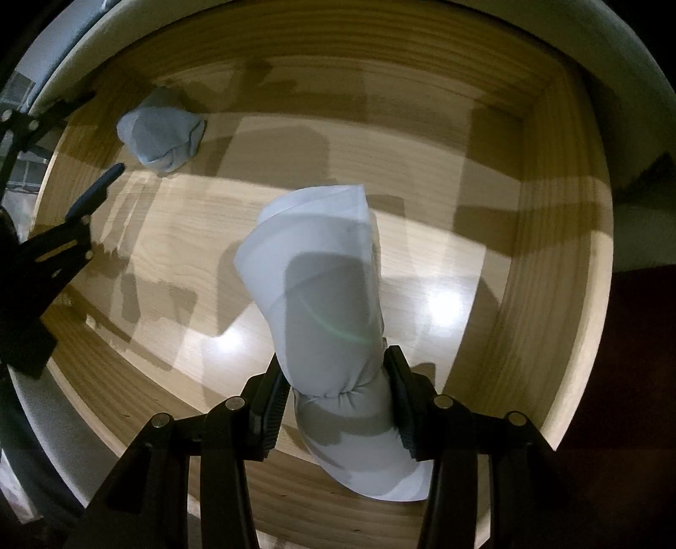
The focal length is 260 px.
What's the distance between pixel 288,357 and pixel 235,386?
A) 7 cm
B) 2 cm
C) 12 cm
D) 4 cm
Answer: C)
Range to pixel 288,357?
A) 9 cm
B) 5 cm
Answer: A)
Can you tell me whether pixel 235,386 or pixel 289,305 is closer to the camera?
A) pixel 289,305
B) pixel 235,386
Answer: A)
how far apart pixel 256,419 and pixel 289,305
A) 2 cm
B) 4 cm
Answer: B)
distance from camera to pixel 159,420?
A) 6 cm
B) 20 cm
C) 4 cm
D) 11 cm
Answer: A)
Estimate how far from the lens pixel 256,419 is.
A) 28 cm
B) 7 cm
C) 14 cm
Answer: B)
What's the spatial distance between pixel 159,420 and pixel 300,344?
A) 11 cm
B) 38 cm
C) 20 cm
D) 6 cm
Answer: D)
